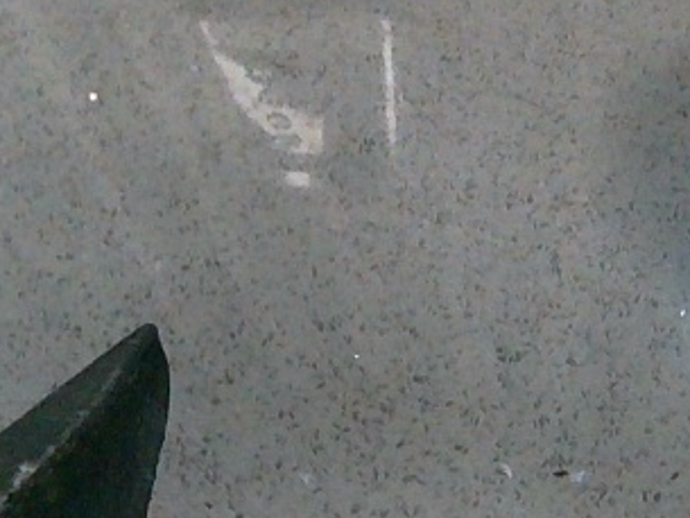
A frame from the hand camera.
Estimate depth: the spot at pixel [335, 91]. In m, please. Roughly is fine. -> Around 0.37 m.
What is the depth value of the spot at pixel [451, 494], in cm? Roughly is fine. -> Around 28 cm.
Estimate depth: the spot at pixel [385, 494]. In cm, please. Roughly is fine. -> Around 28 cm.
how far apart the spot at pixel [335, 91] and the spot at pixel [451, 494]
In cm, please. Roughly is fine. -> Around 17 cm.
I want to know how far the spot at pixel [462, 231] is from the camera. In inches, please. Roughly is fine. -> Around 13 in.
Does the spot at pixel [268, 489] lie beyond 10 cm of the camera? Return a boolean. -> True
